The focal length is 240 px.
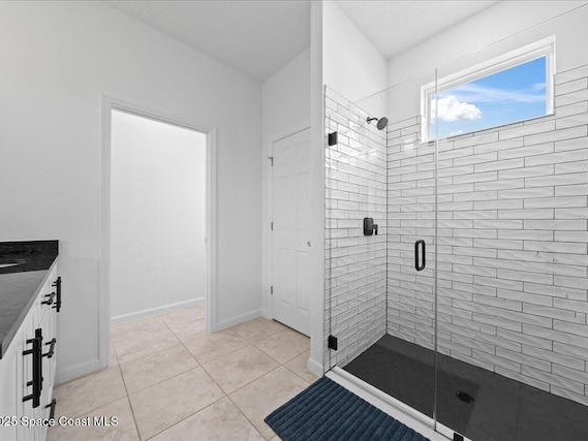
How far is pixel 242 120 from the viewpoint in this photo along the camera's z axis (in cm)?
286

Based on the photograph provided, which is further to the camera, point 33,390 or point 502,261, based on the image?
point 502,261

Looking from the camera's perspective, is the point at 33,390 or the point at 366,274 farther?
the point at 366,274

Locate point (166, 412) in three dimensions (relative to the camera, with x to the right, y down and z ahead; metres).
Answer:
(-0.76, 1.16, 1.53)

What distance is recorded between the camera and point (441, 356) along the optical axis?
1.71 m

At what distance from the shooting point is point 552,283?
1.46 meters

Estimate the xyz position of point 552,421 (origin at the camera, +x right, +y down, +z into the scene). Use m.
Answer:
(1.42, 1.10, 1.25)

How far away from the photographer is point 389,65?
246 cm

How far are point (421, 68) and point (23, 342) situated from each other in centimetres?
305

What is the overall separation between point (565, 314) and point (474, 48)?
207 cm

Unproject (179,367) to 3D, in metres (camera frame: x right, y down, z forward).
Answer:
(-0.89, 1.16, 1.99)

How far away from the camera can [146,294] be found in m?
3.09

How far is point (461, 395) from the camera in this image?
147cm

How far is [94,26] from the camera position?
6.58 feet

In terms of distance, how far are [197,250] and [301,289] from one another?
1781 mm

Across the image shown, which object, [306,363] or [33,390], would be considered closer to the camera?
[33,390]

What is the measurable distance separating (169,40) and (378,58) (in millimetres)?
1997

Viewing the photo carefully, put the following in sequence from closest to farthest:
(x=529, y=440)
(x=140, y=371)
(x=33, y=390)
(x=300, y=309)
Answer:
(x=33, y=390)
(x=529, y=440)
(x=140, y=371)
(x=300, y=309)

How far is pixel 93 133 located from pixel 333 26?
6.67 ft

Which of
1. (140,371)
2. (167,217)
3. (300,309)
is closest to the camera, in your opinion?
(140,371)

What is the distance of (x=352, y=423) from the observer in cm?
136

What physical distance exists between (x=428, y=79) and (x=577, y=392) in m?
2.31

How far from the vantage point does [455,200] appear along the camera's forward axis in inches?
71.1
